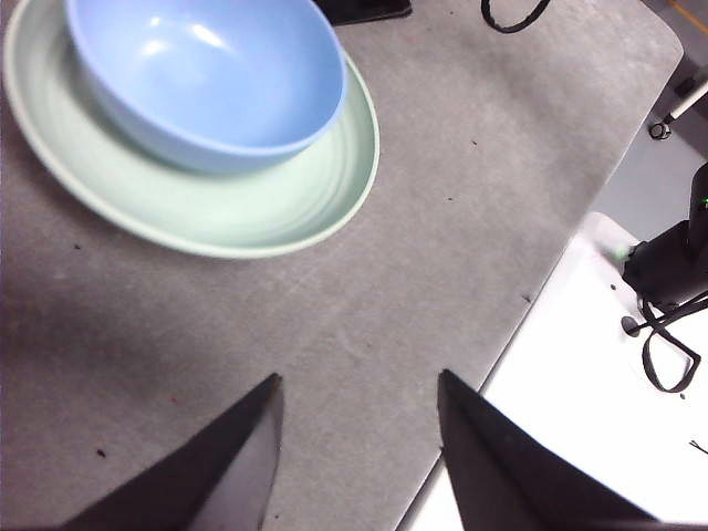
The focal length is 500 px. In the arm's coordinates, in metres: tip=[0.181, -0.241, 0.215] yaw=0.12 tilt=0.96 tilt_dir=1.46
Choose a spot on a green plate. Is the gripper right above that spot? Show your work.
Green plate: pixel (221, 206)
Going straight down, the gripper lands at: (257, 499)
Error right in the picture: about -0.046 m
Error up in the picture: about 0.179 m
Picture right, in the arm's axes = (cos(yaw), sin(yaw)) = (cos(0.12), sin(0.12)) = (0.993, 0.120)
Picture up, in the arm's axes = (-sin(yaw), cos(yaw)) = (-0.120, 0.993)
Move = error right * picture right + error up * picture up = -0.046 * (0.993, 0.120) + 0.179 * (-0.120, 0.993) = (-0.067, 0.172) m
Target = tip + move = (0.181, -0.241) + (-0.067, 0.172) = (0.114, -0.069) m
Distance to move = sqrt((-0.067)^2 + 0.172^2) = 0.185 m
Lined up (within 0.02 m)? 0.185 >= 0.02, so no
